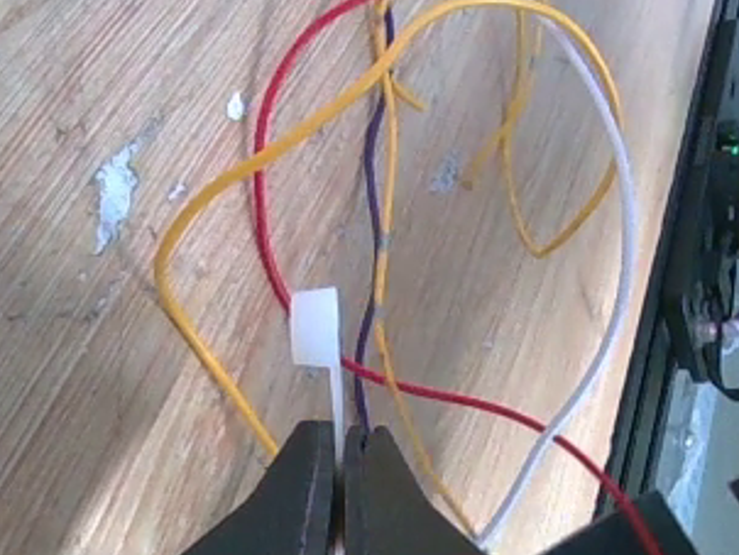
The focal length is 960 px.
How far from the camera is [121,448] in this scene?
14.8 cm

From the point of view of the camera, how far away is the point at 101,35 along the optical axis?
0.147 m

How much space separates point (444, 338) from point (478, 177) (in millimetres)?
48

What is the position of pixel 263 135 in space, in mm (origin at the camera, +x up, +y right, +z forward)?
(26, -20, 181)

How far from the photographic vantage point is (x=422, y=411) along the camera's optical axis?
23.6 centimetres

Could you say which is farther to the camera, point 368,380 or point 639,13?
point 639,13

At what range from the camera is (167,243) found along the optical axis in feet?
0.518

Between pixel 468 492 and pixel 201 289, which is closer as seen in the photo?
pixel 201 289

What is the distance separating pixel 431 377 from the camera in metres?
0.241

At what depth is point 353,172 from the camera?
21.0cm

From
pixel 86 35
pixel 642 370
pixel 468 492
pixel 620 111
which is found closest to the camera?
pixel 86 35

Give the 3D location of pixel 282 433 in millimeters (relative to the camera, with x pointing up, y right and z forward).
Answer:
(-31, -17, 186)

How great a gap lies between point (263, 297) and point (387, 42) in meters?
0.074

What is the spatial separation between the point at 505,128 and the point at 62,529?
184 mm

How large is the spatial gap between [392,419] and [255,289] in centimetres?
6.0

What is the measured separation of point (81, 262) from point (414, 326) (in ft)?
0.351

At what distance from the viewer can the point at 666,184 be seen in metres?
0.448

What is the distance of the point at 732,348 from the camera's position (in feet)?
1.749

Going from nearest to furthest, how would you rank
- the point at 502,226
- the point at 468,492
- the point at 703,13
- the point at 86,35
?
1. the point at 86,35
2. the point at 468,492
3. the point at 502,226
4. the point at 703,13

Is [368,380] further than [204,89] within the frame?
Yes

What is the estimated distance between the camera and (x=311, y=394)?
19.5 cm

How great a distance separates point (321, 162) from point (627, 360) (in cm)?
23.6

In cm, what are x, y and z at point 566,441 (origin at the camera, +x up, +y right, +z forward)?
(-5.6, 6.6, 32.4)
